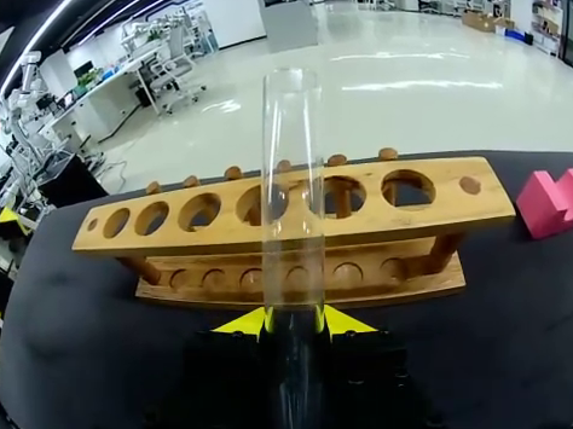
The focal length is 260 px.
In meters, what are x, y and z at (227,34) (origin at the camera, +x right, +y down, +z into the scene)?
(-1.127, -3.292, 3.748)

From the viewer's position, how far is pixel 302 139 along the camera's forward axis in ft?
0.329

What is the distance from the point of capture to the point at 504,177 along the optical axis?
0.572 ft

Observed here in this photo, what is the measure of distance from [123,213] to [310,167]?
0.111 m

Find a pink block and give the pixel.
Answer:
[556,199]

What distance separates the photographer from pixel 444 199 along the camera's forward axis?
0.084 meters

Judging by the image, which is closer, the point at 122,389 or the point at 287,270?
the point at 287,270

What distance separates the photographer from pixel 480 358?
0.331 feet

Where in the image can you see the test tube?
[291, 177]

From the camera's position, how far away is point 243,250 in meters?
0.100

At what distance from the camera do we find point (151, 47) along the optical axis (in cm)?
289.4

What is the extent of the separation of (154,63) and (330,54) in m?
2.203

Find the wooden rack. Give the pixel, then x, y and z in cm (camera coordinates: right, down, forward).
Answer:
(173, 219), at (-5.3, 0.2, 11.1)

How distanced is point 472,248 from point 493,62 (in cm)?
377.6

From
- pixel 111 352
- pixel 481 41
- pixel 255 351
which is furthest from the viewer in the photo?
pixel 481 41

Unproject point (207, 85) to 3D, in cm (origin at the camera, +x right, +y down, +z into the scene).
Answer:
(-101.0, -161.4, 280.4)

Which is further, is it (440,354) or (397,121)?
(397,121)

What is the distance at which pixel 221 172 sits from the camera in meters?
1.591

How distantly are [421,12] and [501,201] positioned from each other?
261.11 inches

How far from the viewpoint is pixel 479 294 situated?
0.412 feet
